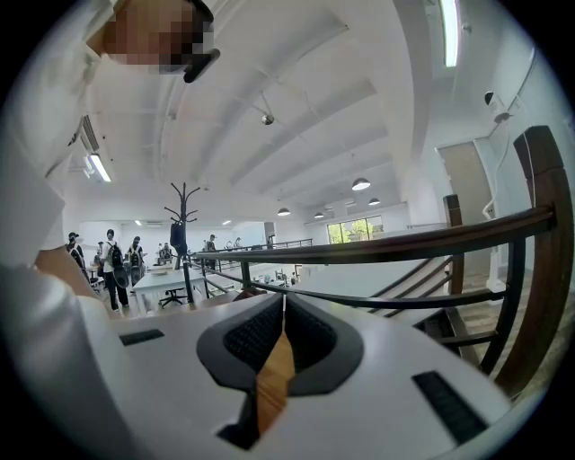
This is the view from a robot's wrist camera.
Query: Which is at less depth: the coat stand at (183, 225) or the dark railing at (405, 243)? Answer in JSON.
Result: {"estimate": "dark railing"}
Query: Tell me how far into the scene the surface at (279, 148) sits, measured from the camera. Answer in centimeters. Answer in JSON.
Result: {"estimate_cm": 345.8}
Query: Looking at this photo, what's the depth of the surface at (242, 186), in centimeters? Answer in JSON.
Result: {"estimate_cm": 540.3}
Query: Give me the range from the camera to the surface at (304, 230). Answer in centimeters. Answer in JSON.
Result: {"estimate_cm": 611.2}
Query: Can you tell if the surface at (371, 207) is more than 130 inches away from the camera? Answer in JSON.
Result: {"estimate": true}
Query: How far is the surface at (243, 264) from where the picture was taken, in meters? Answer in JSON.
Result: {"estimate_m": 0.979}
